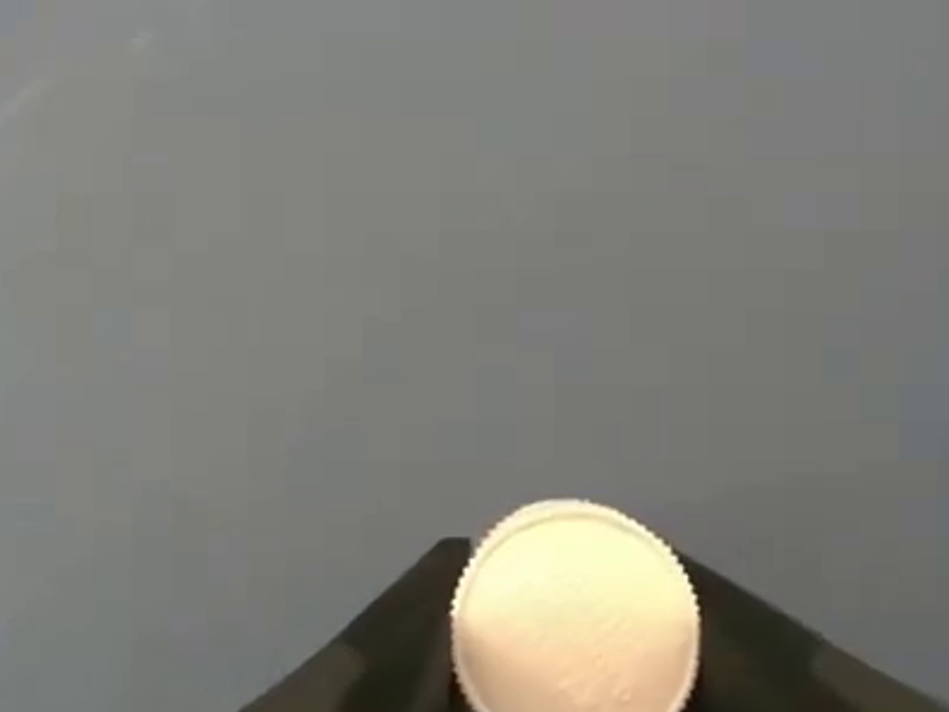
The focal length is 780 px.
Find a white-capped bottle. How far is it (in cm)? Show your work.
Pixel: (576, 634)
Edge pixels: (451, 632), (700, 632)
Span in the image = 700 - 451 = 249 px
True span: about 2.5 cm
Distance from the camera = focal length * true span / span in the image = 780 * 2.5 / 249 = 7.8 cm
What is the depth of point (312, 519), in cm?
13.9
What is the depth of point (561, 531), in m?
0.079
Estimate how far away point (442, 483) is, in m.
0.143
